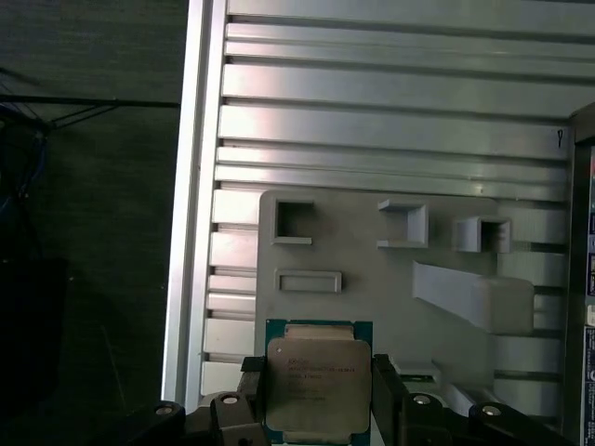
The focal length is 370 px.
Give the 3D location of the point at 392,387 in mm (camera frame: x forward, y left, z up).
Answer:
(126, -33, -55)

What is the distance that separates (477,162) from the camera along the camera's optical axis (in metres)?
0.345

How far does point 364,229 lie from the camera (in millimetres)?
335

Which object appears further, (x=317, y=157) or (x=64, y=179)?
(x=64, y=179)

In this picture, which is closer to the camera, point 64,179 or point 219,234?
point 219,234

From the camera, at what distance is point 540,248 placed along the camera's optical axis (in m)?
0.342

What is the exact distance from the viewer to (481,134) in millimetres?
345

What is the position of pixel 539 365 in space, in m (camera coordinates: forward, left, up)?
(0.338, -0.226, -0.129)

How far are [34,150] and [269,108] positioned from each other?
110.8 cm

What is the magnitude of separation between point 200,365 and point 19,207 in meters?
1.119

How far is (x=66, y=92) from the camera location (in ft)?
4.028

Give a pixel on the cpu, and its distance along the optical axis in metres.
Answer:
[316,386], 0.150 metres

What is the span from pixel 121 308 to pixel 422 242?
113.7cm

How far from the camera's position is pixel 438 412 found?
0.106 meters

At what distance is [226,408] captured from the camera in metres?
0.104

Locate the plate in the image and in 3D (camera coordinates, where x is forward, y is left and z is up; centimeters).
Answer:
(372, 278), at (33.4, -6.9, -4.6)

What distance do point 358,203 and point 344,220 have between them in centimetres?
2.1

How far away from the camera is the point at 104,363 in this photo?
1177 millimetres
